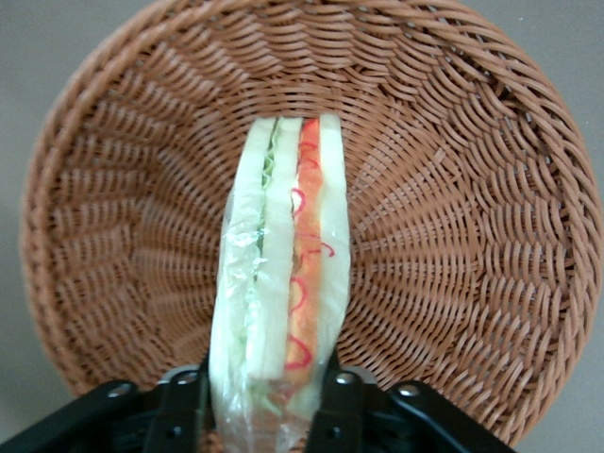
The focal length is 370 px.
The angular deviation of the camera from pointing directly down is 11°.
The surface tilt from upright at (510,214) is 26°.
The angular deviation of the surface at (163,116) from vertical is 24°.
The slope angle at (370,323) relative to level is 3°.
